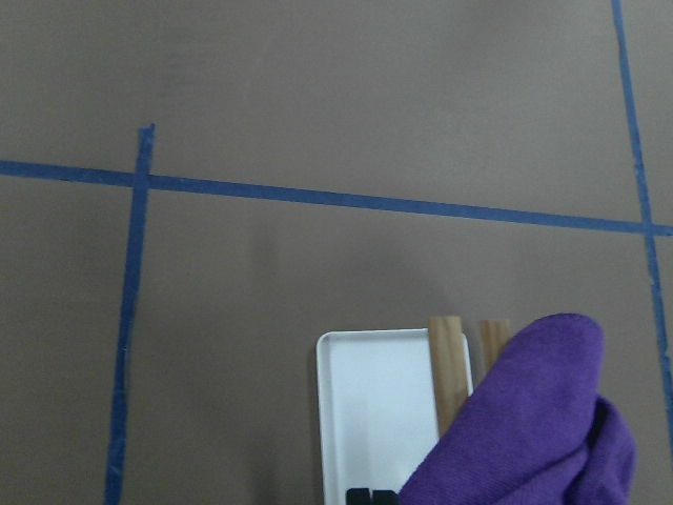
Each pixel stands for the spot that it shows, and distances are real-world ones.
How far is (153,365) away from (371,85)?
26.0 centimetres

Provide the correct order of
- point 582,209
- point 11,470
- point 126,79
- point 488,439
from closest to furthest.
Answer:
1. point 488,439
2. point 11,470
3. point 126,79
4. point 582,209

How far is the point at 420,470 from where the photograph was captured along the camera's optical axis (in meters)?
0.219

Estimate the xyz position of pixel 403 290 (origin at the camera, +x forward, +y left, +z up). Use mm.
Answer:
(354, -48, -26)

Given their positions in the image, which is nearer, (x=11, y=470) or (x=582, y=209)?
(x=11, y=470)

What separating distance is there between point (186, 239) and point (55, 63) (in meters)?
0.153

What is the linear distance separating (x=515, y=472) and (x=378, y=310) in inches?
6.02

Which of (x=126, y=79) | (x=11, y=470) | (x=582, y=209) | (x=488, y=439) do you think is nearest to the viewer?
(x=488, y=439)

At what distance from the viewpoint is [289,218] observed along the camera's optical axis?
34.8cm

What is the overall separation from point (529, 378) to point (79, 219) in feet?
0.936

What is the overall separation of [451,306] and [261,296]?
139 mm

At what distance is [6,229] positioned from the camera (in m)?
0.309

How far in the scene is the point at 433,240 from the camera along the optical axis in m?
0.368

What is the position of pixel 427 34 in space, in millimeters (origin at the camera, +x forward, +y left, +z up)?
(405, -75, 183)

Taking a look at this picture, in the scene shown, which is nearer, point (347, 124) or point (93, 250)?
point (93, 250)

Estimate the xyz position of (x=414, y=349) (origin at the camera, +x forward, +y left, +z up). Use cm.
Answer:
(34.6, -5.5, -6.7)

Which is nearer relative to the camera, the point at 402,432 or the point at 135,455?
the point at 135,455

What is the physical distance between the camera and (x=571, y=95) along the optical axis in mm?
423

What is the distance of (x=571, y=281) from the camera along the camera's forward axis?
385 millimetres

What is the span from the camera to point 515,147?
0.400m

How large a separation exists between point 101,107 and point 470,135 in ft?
0.904

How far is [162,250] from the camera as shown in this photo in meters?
0.326

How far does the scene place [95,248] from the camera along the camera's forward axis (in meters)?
0.317
